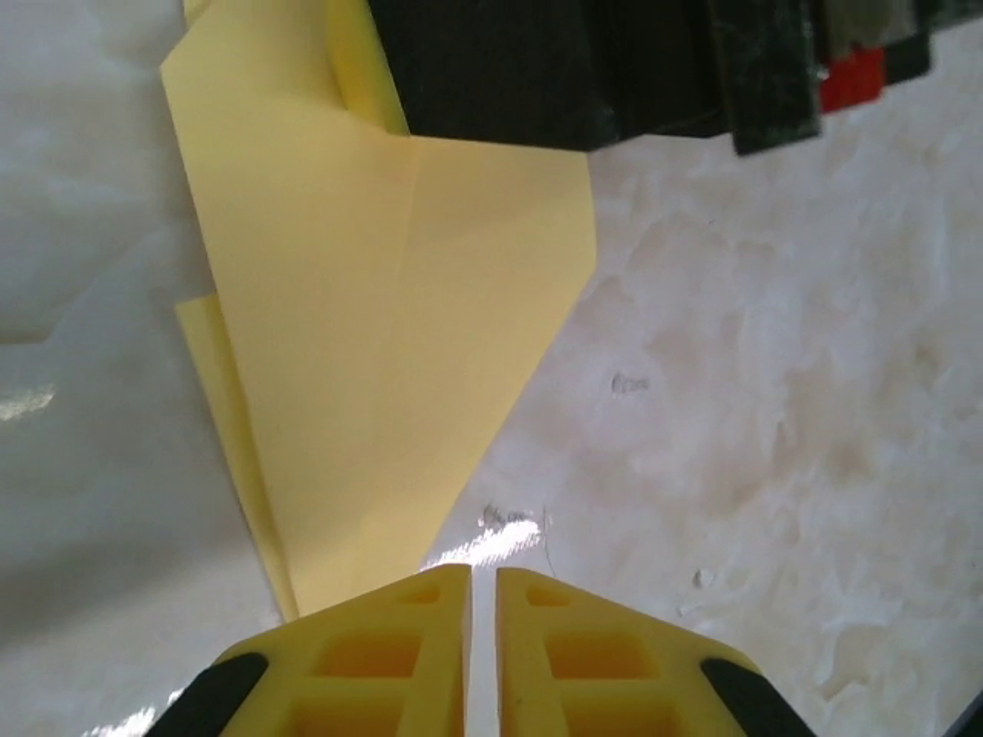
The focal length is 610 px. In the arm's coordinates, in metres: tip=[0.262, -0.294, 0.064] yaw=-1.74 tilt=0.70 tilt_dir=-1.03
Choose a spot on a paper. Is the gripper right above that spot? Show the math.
Paper: pixel (384, 338)
Where the gripper would land: (365, 519)
Error right in the image ~ 0.005 m
Error up in the image ~ 0.041 m
Image right, in the arm's axes = (cos(yaw), sin(yaw)) = (cos(-1.74), sin(-1.74)) = (-0.168, -0.986)
Image up, in the arm's axes = (-sin(yaw), cos(yaw)) = (0.986, -0.168)
Move = error right * image right + error up * image up = 0.005 * (-0.168, -0.986) + 0.041 * (0.986, -0.168) = (0.040, -0.012) m
Target = tip + move = (0.262, -0.294) + (0.040, -0.012) = (0.302, -0.306) m
Length of the move = sqrt(0.040**2 + (-0.012)**2) = 0.042 m
Lined up (within 0.02 m)? 0.042 >= 0.02, so no
